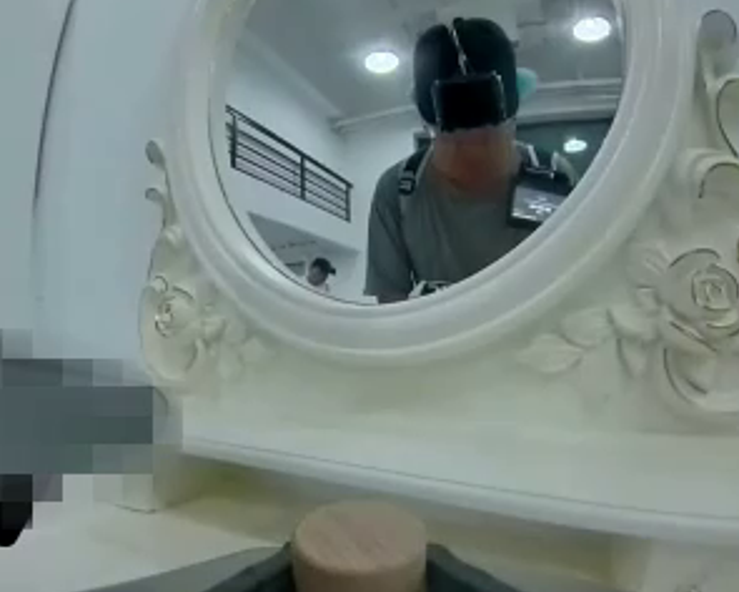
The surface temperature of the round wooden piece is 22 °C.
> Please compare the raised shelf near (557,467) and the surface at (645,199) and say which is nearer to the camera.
raised shelf near (557,467)
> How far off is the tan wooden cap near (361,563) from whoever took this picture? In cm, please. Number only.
7.0
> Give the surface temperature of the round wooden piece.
The surface temperature of the round wooden piece is 22 °C.
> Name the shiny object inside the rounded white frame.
A mirror.
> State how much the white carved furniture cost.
Can't tell from the photo.
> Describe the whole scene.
An ornate white piece of furniture with carved flowers holds a rounded mirror above a ledge, and a round light wooden piece is in the foreground. The reflection shows a person in a dark cap and grey shirt wearing devices on the head and chest, with ceiling lights, a dark railing and another person in the background.
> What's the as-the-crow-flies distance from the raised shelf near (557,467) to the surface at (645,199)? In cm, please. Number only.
18.9
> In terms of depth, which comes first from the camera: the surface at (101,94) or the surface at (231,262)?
surface at (231,262)
